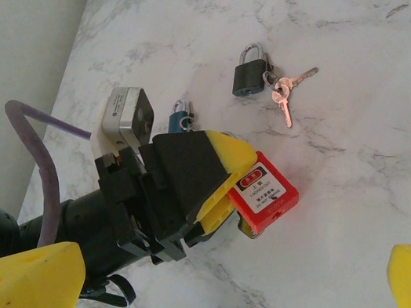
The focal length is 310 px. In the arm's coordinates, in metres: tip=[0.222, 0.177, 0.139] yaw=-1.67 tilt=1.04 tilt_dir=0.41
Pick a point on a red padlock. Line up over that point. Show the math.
Red padlock: pixel (261, 194)
Where the gripper would land: (374, 269)
Error right in the picture ≈ -0.056 m
Error up in the picture ≈ 0.049 m
Picture right, in the arm's axes = (cos(yaw), sin(yaw)) = (cos(-1.67), sin(-1.67)) = (-0.099, -0.995)
Picture up, in the arm's axes = (-sin(yaw), cos(yaw)) = (0.995, -0.099)
Move = error right * picture right + error up * picture up = -0.056 * (-0.099, -0.995) + 0.049 * (0.995, -0.099) = (0.054, 0.051) m
Goal = tip + move = (0.222, 0.177) + (0.054, 0.051) = (0.276, 0.228) m
Distance to move = sqrt(0.054^2 + 0.051^2) = 0.074 m
Lined up before the move (within 0.02 m)? 0.074 >= 0.02, so no
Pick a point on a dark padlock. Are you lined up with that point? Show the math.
Dark padlock: pixel (249, 76)
Where the gripper would land: (374, 269)
Error right in the picture ≈ -0.073 m
Error up in the picture ≈ 0.161 m
Picture right, in the arm's axes = (cos(yaw), sin(yaw)) = (cos(-1.67), sin(-1.67)) = (-0.099, -0.995)
Picture up, in the arm's axes = (-sin(yaw), cos(yaw)) = (0.995, -0.099)
Move = error right * picture right + error up * picture up = -0.073 * (-0.099, -0.995) + 0.161 * (0.995, -0.099) = (0.167, 0.057) m
Goal = tip + move = (0.222, 0.177) + (0.167, 0.057) = (0.389, 0.234) m
Distance to move = sqrt(0.167^2 + 0.057^2) = 0.176 m
Lined up (within 0.02 m)? 0.176 >= 0.02, so no
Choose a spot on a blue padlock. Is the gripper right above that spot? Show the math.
Blue padlock: pixel (180, 118)
Where the gripper would land: (374, 269)
Error right in the picture ≈ -0.169 m
Error up in the picture ≈ 0.153 m
Picture right, in the arm's axes = (cos(yaw), sin(yaw)) = (cos(-1.67), sin(-1.67)) = (-0.099, -0.995)
Picture up, in the arm's axes = (-sin(yaw), cos(yaw)) = (0.995, -0.099)
Move = error right * picture right + error up * picture up = -0.169 * (-0.099, -0.995) + 0.153 * (0.995, -0.099) = (0.169, 0.153) m
Goal = tip + move = (0.222, 0.177) + (0.169, 0.153) = (0.391, 0.330) m
Distance to move = sqrt(0.169^2 + 0.153^2) = 0.228 m
Lined up (within 0.02 m)? 0.228 >= 0.02, so no
